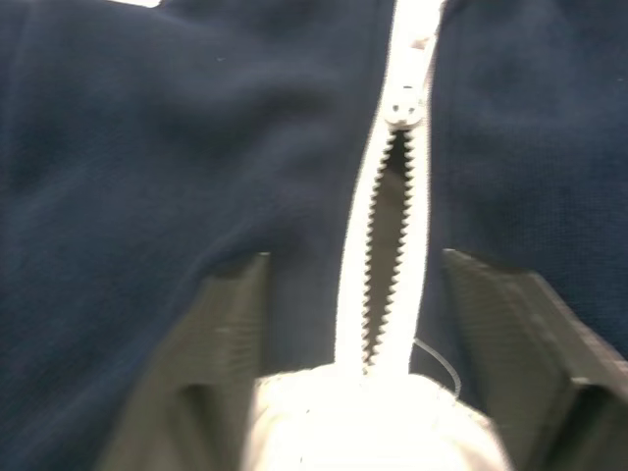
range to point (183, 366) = 0.061 meters
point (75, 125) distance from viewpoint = 0.116 meters
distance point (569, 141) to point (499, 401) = 0.070 meters
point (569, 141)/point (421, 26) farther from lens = Point (421, 26)
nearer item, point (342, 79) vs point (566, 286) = Point (566, 286)
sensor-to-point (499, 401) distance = 0.076 meters
